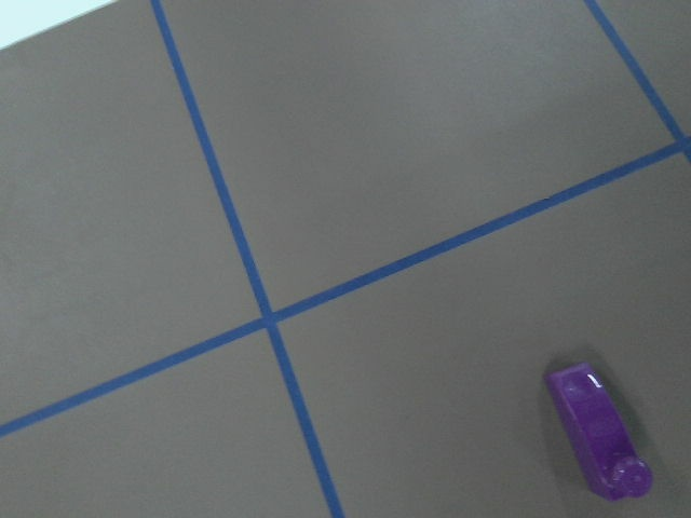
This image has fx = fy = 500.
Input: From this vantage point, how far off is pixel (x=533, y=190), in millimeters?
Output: 451 mm
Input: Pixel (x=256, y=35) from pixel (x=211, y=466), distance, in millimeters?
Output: 415 mm
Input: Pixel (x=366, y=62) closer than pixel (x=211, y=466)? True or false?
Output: False
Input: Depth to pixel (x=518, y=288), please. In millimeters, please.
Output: 431 mm
